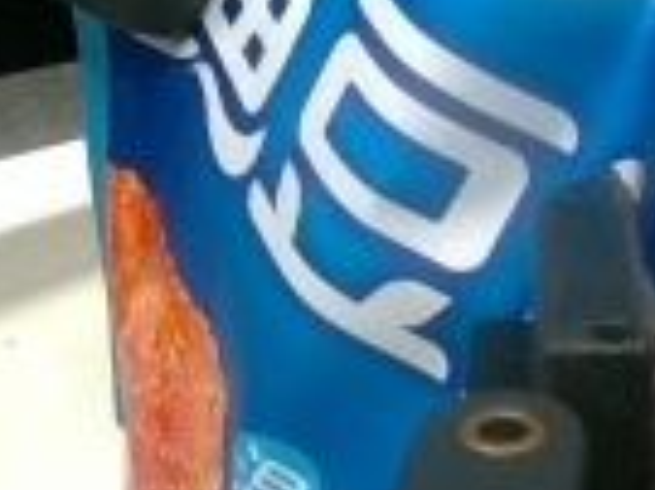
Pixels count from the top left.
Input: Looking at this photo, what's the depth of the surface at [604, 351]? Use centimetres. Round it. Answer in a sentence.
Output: Looking through the camera, the surface at [604, 351] is about 8 centimetres away.
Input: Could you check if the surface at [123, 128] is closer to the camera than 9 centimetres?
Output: no
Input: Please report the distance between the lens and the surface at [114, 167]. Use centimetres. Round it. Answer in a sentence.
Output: The surface at [114, 167] is at a depth of 18 centimetres.
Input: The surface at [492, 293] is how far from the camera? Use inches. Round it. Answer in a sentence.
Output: The estimated depth of the surface at [492, 293] from the camera is 5 inches.
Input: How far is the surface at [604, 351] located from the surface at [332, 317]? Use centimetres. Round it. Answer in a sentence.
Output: Measured in 3D, the distance from the surface at [604, 351] to the surface at [332, 317] is 6 centimetres.
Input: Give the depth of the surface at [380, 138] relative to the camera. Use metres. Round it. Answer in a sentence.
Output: From where the picture was taken, the surface at [380, 138] is about 0.12 metres away.
